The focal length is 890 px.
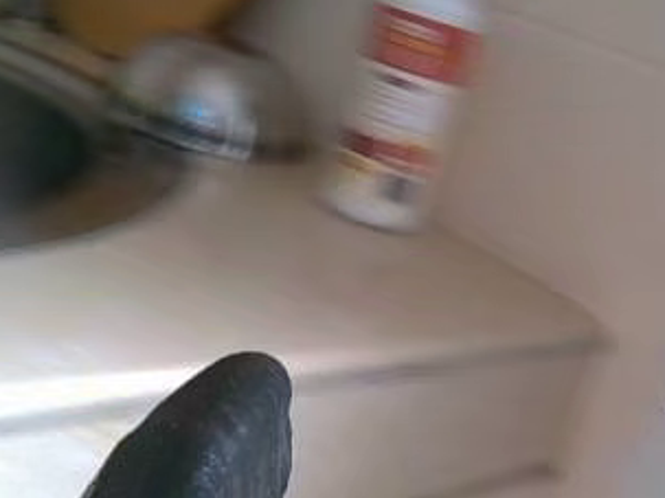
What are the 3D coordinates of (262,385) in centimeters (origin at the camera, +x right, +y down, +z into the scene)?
(-0.7, 1.4, 9.3)

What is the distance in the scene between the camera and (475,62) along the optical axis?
0.504 metres

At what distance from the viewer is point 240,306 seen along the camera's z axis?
32.8cm

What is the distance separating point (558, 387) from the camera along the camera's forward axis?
0.411 m

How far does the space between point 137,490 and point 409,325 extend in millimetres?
291

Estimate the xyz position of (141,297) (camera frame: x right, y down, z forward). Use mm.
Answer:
(-64, 17, 309)

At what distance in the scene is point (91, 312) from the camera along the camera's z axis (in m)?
0.286

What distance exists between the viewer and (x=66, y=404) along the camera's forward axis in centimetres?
23.9

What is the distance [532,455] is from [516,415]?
0.121 feet

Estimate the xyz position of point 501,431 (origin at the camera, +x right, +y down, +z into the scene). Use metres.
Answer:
(0.076, 0.081, 0.390)

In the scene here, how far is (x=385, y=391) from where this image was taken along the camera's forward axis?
0.325 meters

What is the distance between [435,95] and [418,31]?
31 mm

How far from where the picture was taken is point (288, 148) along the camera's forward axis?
21.32 inches

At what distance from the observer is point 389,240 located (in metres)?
0.458

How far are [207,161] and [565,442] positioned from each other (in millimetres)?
243

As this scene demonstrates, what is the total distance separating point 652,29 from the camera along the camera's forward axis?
0.429 metres
